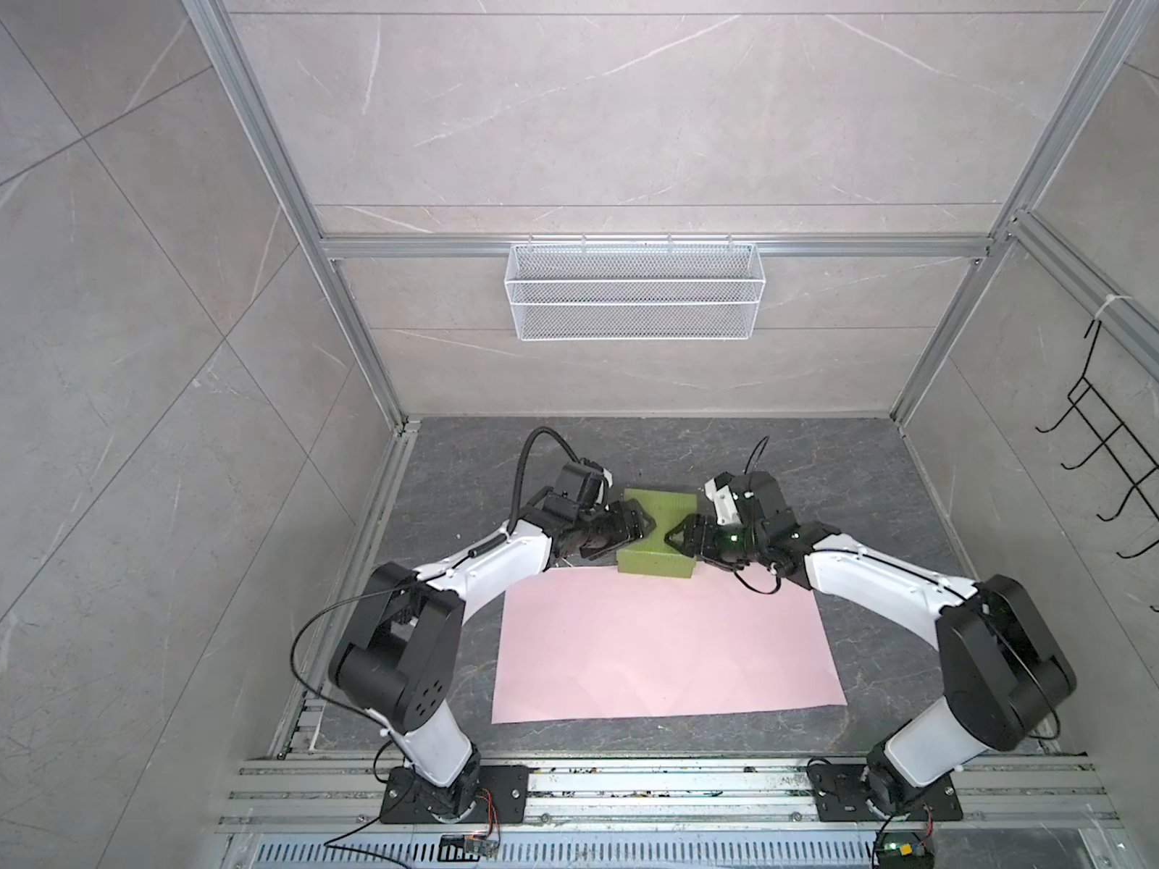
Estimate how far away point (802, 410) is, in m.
1.26
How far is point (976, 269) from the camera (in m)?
0.96
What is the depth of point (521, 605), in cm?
92.7
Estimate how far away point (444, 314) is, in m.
1.06
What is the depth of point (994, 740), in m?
0.47
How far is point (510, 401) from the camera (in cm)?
123.6
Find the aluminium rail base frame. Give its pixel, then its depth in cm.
(827, 808), 73.9 cm
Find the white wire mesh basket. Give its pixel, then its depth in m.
(677, 297), 0.954 m
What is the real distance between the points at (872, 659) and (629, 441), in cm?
63.0
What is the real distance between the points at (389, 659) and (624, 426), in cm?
80.7
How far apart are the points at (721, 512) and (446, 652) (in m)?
0.47
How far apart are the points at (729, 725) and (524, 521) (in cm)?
46.4
